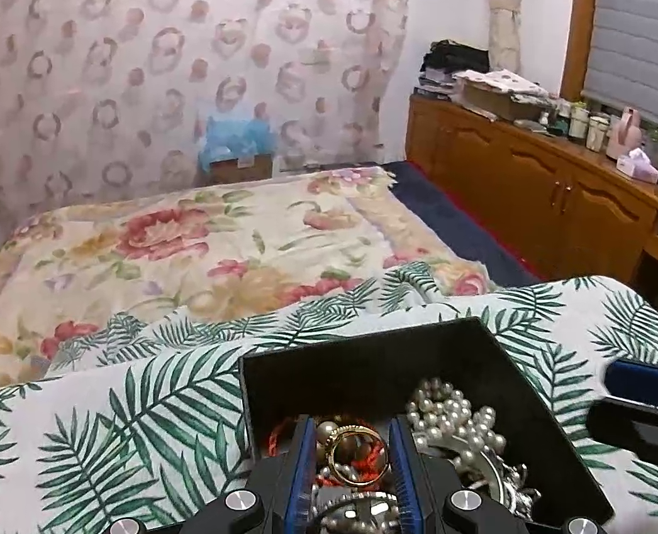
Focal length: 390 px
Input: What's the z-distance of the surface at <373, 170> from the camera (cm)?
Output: 141.2
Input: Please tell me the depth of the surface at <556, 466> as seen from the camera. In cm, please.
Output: 13.2
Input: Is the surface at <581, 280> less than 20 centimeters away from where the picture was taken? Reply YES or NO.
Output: NO
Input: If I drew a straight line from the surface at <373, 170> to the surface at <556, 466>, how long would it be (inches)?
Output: 53.4
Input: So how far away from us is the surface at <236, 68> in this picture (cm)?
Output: 171.5
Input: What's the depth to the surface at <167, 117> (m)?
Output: 1.697
